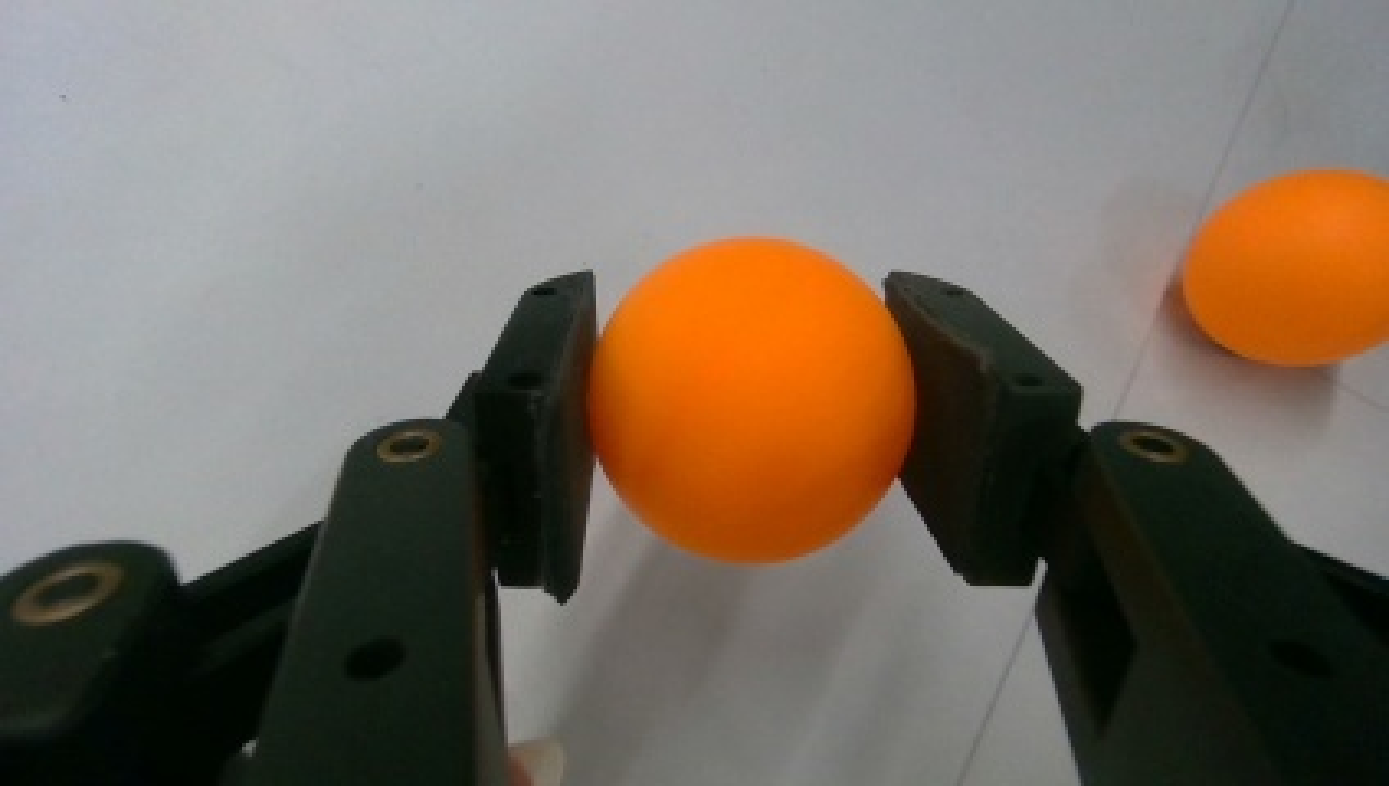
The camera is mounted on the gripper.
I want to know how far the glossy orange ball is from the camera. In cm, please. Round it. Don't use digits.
eight centimetres
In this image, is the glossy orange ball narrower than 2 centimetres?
no
